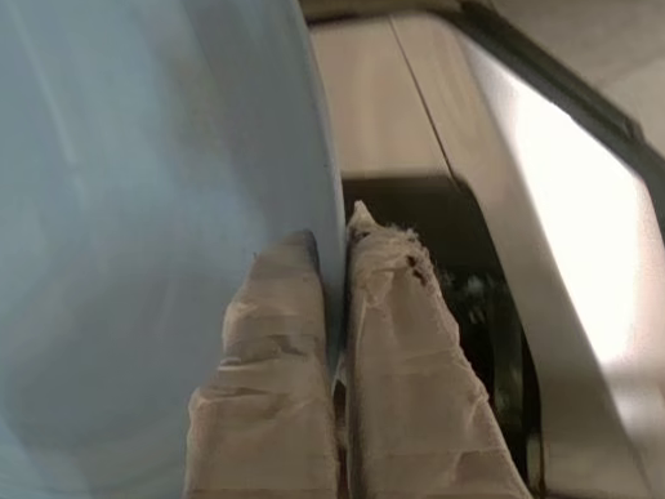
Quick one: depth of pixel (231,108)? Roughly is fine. The depth of pixel (231,108) is 16 cm.
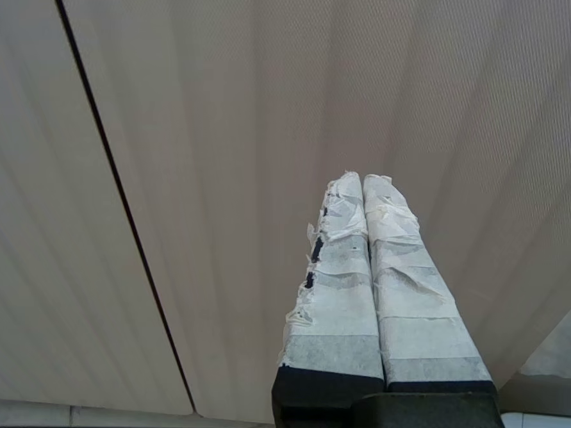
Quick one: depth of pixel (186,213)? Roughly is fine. The depth of pixel (186,213) is 32 cm.
